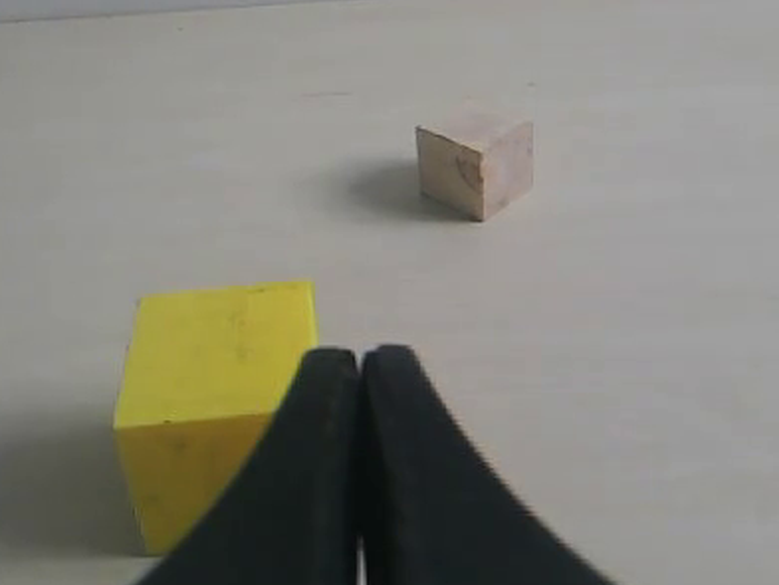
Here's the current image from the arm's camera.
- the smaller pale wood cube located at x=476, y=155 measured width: 54 millimetres.
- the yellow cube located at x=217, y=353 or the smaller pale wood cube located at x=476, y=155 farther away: The smaller pale wood cube.
